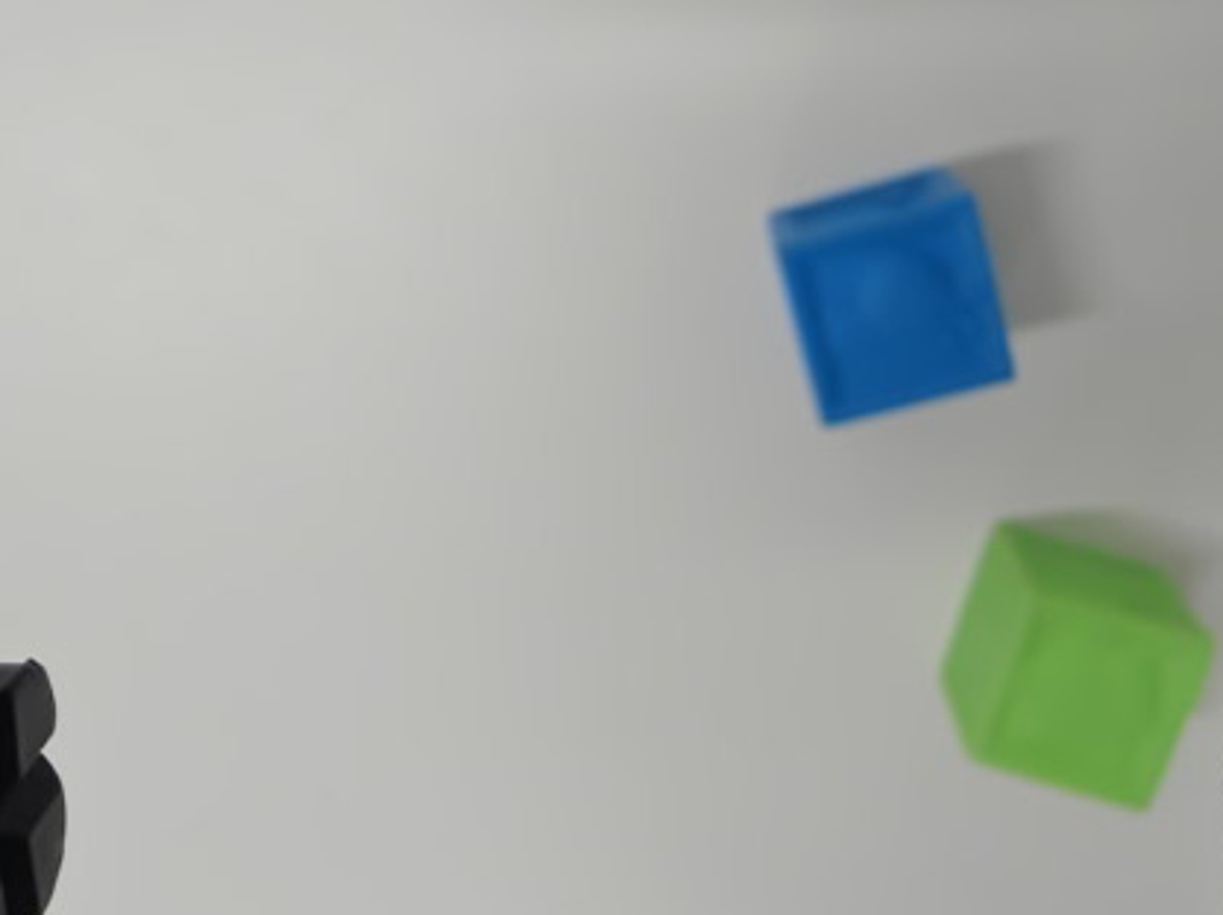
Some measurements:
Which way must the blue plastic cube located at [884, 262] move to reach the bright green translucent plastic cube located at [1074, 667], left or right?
right
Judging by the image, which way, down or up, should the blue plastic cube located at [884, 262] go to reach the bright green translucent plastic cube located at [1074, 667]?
down
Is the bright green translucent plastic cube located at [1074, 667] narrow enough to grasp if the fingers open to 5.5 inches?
yes
